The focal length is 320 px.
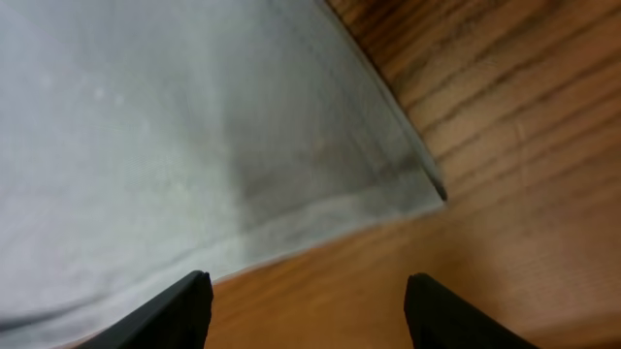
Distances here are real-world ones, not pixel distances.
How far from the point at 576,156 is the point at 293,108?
90 millimetres

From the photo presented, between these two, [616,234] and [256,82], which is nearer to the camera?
[256,82]

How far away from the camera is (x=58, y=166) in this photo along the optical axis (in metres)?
0.120

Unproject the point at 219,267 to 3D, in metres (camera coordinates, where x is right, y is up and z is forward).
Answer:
(-0.042, -0.044, 0.149)

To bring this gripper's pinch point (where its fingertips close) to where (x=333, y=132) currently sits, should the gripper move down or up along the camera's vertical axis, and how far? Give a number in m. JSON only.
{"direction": "up", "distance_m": 0.048}

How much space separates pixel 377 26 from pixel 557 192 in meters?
0.085

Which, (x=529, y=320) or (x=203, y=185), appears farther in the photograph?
(x=529, y=320)

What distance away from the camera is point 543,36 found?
0.260 feet

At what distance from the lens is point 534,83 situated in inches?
3.40

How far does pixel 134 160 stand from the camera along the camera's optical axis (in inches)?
4.53

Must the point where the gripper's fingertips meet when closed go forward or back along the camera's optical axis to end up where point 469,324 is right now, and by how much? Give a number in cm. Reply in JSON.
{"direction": "back", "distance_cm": 3.3}

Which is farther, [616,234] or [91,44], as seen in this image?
[616,234]

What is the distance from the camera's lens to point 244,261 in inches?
5.70

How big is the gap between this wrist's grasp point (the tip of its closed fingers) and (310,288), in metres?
0.062

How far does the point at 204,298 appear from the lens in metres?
0.090

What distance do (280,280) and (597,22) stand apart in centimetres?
14.3

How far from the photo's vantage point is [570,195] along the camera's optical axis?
0.107 metres

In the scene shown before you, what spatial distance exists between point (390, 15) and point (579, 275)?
13.5cm

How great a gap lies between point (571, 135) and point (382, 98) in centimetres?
5.8

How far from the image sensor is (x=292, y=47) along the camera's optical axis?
8.7 cm

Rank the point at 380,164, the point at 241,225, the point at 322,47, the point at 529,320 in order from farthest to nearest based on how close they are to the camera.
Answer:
the point at 529,320
the point at 241,225
the point at 380,164
the point at 322,47

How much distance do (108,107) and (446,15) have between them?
0.345 ft

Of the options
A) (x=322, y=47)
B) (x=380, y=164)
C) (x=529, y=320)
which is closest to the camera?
(x=322, y=47)

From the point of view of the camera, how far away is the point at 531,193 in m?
0.108

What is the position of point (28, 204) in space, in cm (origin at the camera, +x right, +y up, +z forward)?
(-12.1, -1.3, 13.5)

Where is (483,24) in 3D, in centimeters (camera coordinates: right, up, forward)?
(4.5, 3.8, 7.9)

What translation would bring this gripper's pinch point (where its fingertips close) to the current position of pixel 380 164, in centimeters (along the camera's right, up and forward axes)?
(2.5, 3.8, 1.2)
